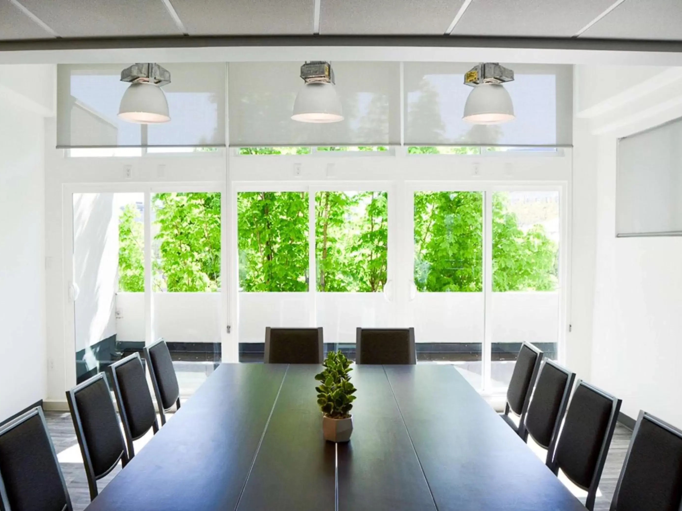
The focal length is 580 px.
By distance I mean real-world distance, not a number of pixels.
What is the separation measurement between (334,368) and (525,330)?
369 centimetres

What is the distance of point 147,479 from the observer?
6.81 ft

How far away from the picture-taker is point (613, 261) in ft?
17.5

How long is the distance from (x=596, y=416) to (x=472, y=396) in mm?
876

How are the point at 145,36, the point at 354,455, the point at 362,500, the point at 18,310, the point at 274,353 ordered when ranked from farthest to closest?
the point at 18,310 → the point at 274,353 → the point at 145,36 → the point at 354,455 → the point at 362,500

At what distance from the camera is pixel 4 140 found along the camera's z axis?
16.4 feet

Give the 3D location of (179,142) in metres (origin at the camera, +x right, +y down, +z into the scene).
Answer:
(-1.55, -1.09, 5.58)

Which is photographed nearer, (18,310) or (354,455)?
(354,455)

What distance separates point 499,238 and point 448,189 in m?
0.71

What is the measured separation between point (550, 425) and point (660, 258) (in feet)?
8.09

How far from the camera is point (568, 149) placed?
5646 mm

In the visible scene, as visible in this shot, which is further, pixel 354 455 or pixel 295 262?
pixel 295 262

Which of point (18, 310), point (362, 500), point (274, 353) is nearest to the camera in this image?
point (362, 500)

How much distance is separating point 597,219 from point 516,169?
3.04 feet

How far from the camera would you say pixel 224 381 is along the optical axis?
3535mm

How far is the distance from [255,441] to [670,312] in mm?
3567

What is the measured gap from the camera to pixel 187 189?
571 centimetres

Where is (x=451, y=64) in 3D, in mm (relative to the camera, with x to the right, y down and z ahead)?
(1051, -1814, 5528)

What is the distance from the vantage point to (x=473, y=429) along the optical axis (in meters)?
2.62

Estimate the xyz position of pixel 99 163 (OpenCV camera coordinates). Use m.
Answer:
(-2.35, -0.89, 5.66)

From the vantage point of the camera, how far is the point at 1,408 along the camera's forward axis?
494 centimetres

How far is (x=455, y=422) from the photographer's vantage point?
8.95 ft

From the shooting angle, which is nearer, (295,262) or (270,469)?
(270,469)
